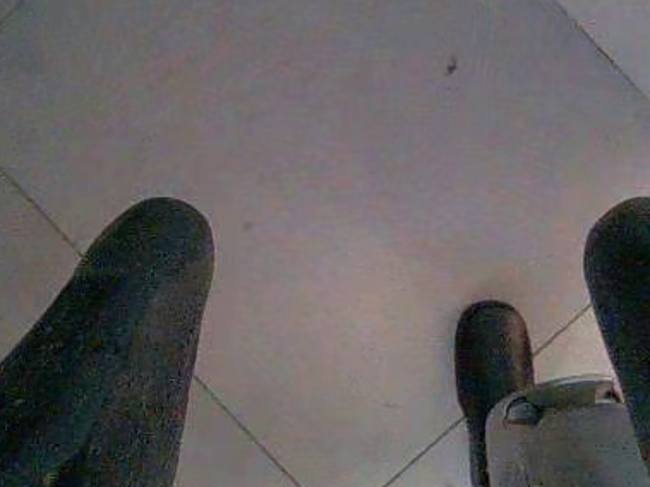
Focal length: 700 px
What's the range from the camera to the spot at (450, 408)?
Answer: 0.636 m
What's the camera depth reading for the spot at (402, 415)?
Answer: 0.640 m
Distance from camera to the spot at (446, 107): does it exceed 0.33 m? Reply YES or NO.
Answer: YES
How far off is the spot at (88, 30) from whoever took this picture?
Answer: 0.650 m
